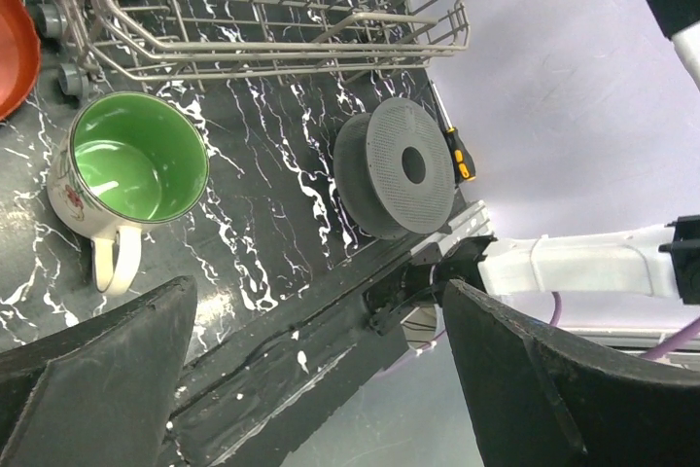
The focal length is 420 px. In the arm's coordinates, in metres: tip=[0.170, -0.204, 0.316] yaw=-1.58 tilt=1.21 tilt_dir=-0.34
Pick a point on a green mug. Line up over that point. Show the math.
Green mug: pixel (127, 175)
Going straight down, the gripper lands at: (96, 310)
Error right in the image ≈ 0.010 m
Error up in the image ≈ 0.126 m
Image right, in the arm's axes = (cos(yaw), sin(yaw)) = (cos(-1.58), sin(-1.58)) = (-0.009, -1.000)
Image up, in the arm's axes = (-sin(yaw), cos(yaw)) = (1.000, -0.009)
Move = error right × image right + error up × image up = 0.010 × (-0.009, -1.000) + 0.126 × (1.000, -0.009) = (0.126, -0.011) m
Goal = tip + move = (0.170, -0.204) + (0.126, -0.011) = (0.296, -0.215) m
Length of the move = √(0.126² + (-0.011)²) = 0.126 m
Already lined up (within 0.02 m)? 0.126 ≥ 0.02, so no
